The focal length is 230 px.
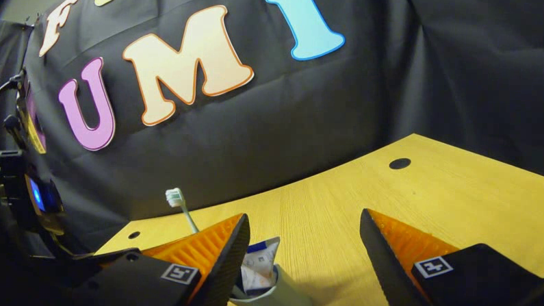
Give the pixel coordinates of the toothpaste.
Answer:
(259,272)

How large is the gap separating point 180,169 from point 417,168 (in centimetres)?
59.6

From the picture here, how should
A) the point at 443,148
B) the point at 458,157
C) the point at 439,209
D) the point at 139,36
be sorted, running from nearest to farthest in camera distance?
the point at 439,209 → the point at 458,157 → the point at 443,148 → the point at 139,36

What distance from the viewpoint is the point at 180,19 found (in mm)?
459

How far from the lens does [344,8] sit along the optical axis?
1.513 ft

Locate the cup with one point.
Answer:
[274, 302]

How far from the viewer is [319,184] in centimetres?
52.5

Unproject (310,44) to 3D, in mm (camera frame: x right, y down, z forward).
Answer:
(92, -314, 490)

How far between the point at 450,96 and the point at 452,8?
348mm

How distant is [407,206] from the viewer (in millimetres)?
300

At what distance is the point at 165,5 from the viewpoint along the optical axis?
443 mm

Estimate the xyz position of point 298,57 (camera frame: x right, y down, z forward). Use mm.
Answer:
(63, -270, 500)

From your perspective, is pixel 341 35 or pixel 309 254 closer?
pixel 309 254

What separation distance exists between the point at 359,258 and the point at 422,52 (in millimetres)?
674

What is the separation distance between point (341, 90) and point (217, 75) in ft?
1.060

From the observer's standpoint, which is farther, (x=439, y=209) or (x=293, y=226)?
(x=293, y=226)

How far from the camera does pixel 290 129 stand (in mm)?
558

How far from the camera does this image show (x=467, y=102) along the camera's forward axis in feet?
1.610

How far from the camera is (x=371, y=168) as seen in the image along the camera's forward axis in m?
0.490
